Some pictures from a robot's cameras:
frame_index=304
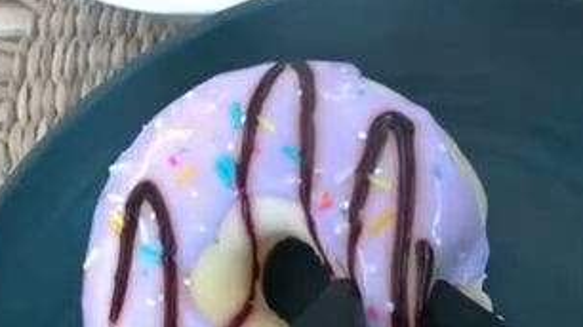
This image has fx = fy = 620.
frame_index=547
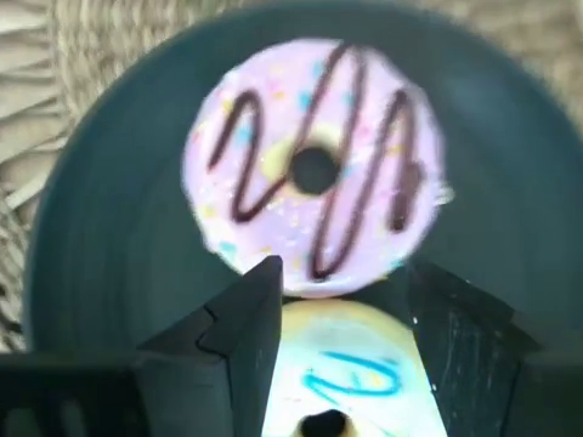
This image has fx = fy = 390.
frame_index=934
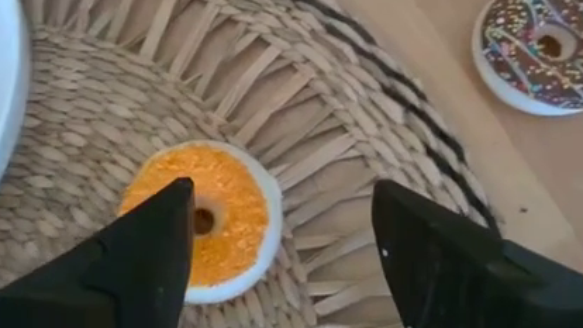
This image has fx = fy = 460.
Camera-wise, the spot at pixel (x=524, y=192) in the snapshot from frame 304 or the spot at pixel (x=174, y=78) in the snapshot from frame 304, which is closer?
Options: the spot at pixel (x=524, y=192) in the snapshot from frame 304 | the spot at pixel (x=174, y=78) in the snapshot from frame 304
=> the spot at pixel (x=524, y=192) in the snapshot from frame 304
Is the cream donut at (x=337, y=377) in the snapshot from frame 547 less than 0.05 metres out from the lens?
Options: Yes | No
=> No
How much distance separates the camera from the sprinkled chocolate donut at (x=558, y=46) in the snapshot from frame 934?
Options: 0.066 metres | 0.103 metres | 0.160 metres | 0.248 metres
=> 0.160 metres
